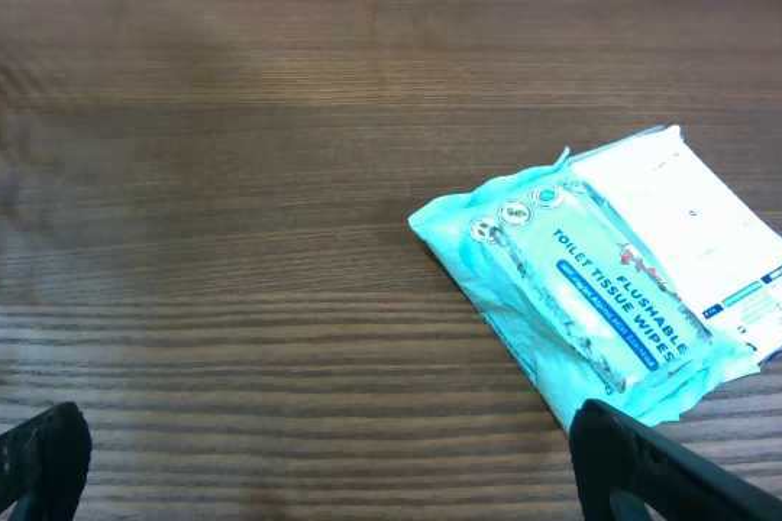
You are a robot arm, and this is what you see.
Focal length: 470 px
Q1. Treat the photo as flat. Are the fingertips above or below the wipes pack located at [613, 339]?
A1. below

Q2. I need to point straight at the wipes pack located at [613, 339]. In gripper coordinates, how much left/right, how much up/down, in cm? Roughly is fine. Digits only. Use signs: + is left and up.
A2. (-11, -3)

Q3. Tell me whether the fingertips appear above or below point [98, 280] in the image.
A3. below

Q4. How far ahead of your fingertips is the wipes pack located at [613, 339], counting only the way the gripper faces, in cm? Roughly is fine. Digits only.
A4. 7

